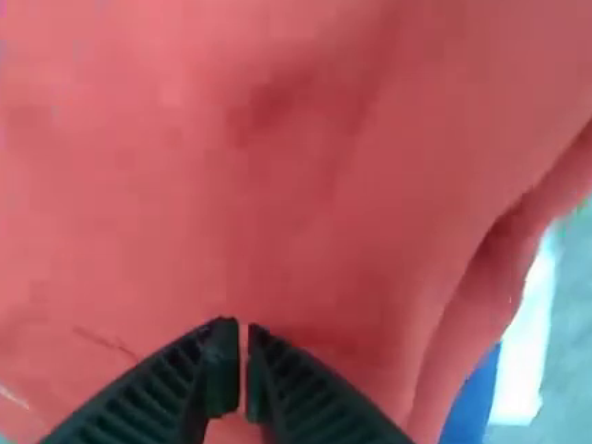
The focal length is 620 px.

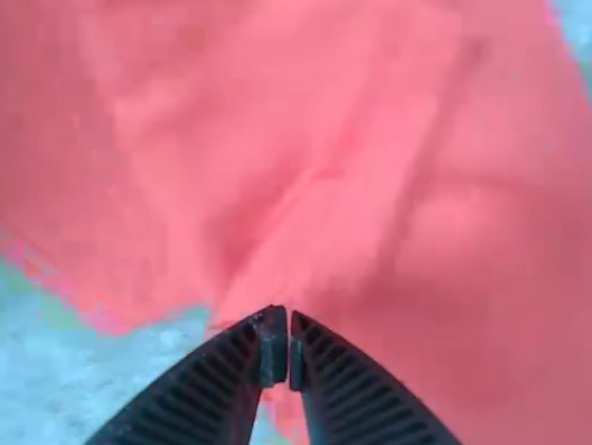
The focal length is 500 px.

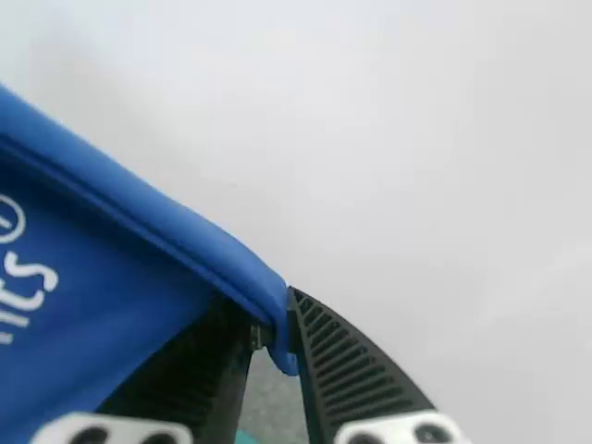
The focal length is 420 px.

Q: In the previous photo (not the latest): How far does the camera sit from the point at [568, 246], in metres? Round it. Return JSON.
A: {"value_m": 0.17}
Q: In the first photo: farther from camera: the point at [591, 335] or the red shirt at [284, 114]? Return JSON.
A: {"value": "point at [591, 335]"}
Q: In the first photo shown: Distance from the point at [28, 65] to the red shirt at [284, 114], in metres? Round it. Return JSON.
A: {"value_m": 0.09}
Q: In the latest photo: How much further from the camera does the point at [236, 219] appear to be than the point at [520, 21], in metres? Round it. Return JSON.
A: {"value_m": 0.11}
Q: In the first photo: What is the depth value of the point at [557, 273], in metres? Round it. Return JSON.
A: {"value_m": 0.24}
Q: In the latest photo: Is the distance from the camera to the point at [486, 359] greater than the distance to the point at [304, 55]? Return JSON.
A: {"value": true}
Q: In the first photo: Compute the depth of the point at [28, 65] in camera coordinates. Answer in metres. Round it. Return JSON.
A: {"value_m": 0.20}
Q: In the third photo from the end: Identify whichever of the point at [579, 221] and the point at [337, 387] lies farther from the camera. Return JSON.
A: {"value": "point at [579, 221]"}
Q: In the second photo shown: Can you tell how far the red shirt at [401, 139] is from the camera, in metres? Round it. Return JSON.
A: {"value_m": 0.16}
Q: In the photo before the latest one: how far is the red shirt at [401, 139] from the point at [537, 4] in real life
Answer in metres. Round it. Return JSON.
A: {"value_m": 0.05}
